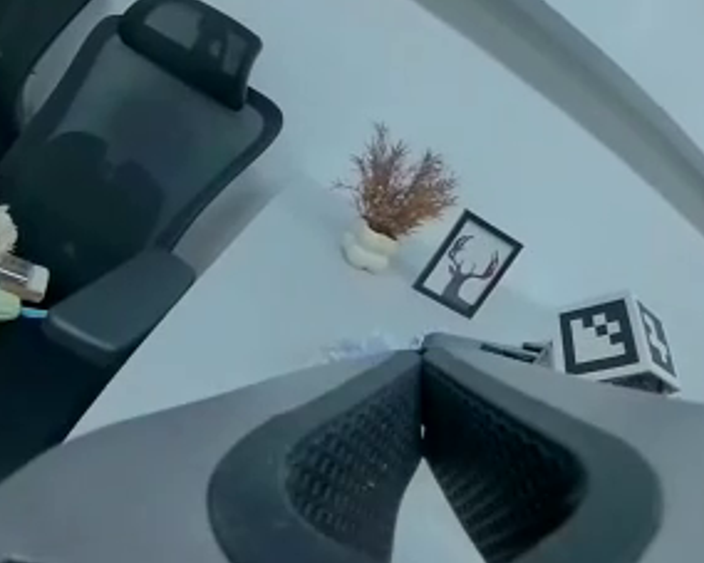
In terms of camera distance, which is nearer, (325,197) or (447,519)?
(447,519)

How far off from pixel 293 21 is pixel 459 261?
0.735 m

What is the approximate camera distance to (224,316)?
0.426 metres

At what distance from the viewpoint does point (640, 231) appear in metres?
1.056

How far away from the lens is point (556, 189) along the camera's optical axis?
997mm

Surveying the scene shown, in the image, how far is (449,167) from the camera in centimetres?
97.7

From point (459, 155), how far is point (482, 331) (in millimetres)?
494

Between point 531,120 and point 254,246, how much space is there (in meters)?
0.832

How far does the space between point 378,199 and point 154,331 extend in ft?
1.469

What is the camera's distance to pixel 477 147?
94.9cm

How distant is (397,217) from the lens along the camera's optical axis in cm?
68.3

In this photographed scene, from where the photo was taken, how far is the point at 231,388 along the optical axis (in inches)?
13.95

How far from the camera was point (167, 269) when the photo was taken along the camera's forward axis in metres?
0.455

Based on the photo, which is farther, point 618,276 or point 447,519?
point 618,276

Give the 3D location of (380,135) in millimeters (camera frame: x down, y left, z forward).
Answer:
(-271, -49, 660)

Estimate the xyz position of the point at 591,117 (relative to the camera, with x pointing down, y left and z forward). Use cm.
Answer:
(-46.1, -71.1, 89.1)

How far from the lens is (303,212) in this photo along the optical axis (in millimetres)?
799

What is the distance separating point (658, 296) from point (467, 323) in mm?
1008

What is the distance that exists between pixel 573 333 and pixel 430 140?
824 millimetres

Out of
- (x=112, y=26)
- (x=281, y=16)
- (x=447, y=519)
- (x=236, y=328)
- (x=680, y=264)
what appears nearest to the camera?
(x=447, y=519)

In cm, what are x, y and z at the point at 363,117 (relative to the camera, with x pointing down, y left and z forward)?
(-42.8, -2.1, 92.3)

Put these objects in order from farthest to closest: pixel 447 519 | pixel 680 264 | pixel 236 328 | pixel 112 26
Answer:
1. pixel 680 264
2. pixel 112 26
3. pixel 236 328
4. pixel 447 519

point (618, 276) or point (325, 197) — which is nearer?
point (325, 197)
